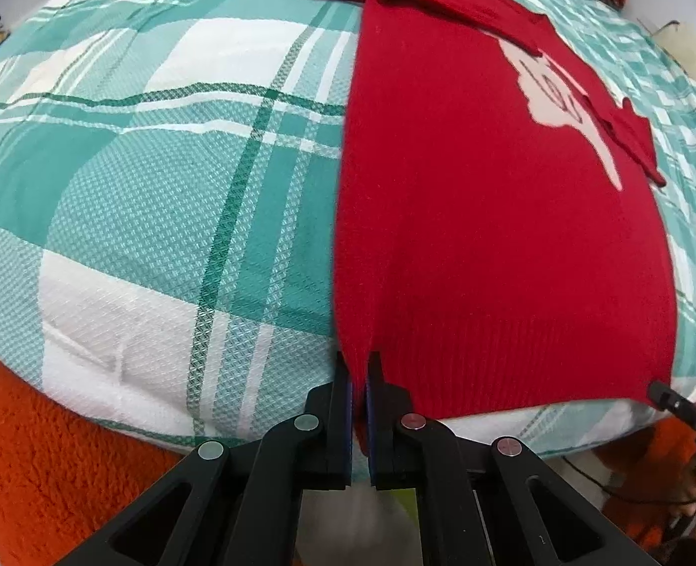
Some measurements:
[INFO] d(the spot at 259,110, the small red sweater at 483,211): 106 mm
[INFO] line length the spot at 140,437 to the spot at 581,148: 315 mm
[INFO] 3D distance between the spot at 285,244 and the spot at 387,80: 99 mm
